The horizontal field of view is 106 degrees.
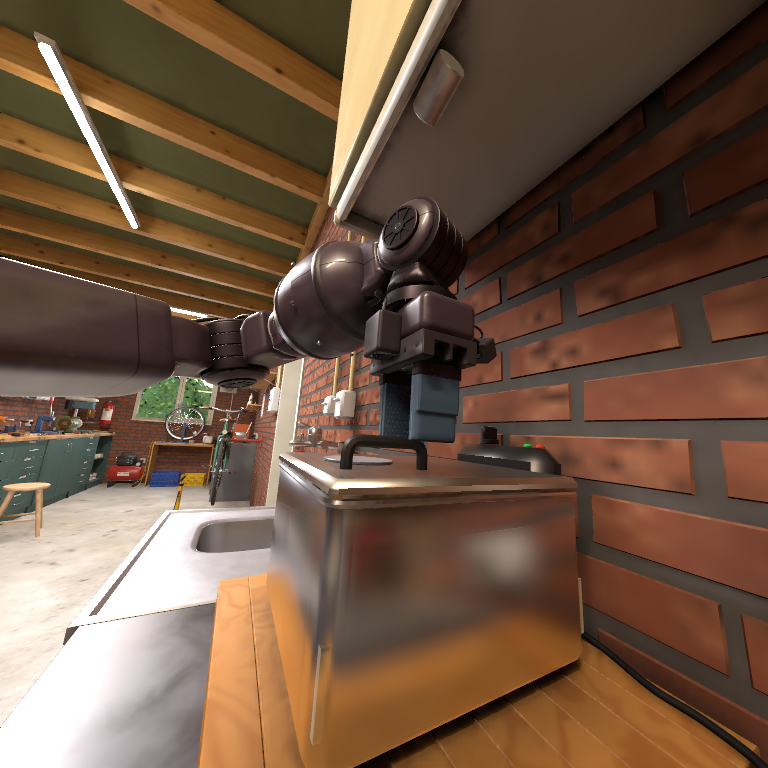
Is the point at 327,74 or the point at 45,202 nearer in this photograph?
the point at 327,74

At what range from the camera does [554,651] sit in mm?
226

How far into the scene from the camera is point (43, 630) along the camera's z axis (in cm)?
151.1

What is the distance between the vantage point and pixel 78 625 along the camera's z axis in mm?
305

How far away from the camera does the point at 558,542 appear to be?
245 mm

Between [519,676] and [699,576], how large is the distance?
17.0cm

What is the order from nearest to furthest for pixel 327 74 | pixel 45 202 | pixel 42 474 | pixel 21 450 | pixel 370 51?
1. pixel 370 51
2. pixel 327 74
3. pixel 45 202
4. pixel 21 450
5. pixel 42 474

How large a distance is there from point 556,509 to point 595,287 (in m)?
0.26

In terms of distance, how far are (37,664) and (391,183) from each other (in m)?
2.41

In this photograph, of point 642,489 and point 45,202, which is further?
point 45,202

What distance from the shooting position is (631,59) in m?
0.28

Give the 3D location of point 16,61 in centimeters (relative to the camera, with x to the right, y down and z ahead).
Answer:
(-160.9, -141.2, 125.1)

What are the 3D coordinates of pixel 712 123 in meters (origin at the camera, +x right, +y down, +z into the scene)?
(0.302, -0.240, 0.263)

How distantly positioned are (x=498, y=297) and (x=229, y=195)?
2421mm

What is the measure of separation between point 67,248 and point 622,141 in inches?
174.23

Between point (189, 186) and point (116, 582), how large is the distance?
8.241 feet

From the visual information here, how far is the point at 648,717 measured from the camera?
8.10 inches

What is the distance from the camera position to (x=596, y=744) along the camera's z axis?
0.18 m

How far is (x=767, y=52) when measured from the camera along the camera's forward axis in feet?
0.79

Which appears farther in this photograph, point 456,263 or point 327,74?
point 327,74

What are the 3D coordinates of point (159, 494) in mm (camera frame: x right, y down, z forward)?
(-3555, 1750, 4524)

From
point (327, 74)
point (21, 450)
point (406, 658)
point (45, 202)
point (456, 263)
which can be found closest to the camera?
point (406, 658)

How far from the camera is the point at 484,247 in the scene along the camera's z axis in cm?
51.5
